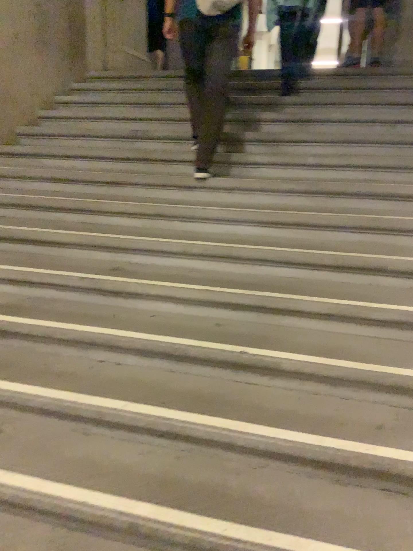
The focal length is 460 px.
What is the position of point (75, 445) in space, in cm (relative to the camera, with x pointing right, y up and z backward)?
(-51, -69, -178)

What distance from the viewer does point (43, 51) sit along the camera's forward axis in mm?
4230

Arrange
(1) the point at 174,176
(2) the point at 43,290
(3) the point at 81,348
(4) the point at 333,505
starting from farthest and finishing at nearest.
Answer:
(1) the point at 174,176, (2) the point at 43,290, (3) the point at 81,348, (4) the point at 333,505

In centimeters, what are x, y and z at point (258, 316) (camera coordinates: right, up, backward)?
(25, -23, -220)

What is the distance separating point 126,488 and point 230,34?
266cm

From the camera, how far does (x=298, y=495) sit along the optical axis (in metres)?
1.56

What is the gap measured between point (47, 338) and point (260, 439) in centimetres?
117

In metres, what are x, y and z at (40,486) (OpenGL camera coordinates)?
(-0.57, -0.75, -1.57)

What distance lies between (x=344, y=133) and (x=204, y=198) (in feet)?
4.30

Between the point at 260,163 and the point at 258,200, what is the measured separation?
522mm

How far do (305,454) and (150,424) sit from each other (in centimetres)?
60

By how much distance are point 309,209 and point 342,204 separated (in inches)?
8.2

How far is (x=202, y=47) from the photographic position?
9.39ft

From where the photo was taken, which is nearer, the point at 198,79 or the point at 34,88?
the point at 198,79

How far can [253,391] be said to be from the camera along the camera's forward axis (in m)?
1.92

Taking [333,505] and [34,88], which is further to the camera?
[34,88]

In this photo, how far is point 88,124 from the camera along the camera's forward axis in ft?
13.6

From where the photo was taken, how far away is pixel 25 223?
10.1 ft

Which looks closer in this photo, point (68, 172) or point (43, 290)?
point (43, 290)

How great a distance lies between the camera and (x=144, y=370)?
80.4 inches

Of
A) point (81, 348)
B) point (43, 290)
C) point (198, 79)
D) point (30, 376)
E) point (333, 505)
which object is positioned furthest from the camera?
point (198, 79)

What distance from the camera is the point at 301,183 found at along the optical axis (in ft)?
9.90

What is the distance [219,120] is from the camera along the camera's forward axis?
315cm
